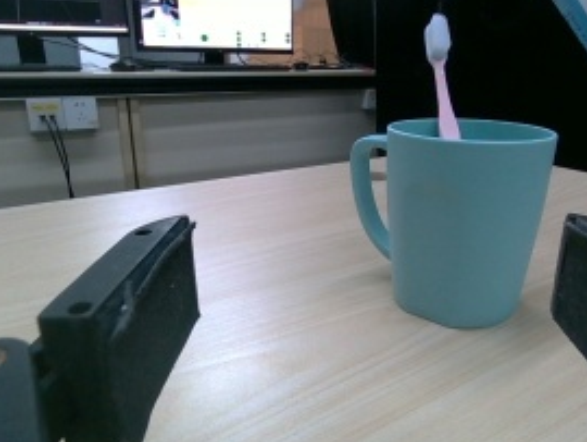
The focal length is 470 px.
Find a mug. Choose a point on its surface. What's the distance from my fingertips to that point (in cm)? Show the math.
Where the fingertips would meet: pixel (368, 243), depth ≈ 11.4 cm
Mug: pixel (459, 221), depth ≈ 22.7 cm
Ahead = object depth − fingertip depth = 22.7 − 11.4 = 11.3 cm
Right of the fingertips ≈ 5.3 cm
Down from the fingertips ≈ -0.3 cm
Straight-line distance = √(ahead² + right² + down²) = √(11.3² + 5.3² + (-0.3)²) = 12.5 cm
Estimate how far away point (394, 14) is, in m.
1.39
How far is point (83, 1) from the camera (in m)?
1.56
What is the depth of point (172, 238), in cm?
9.1
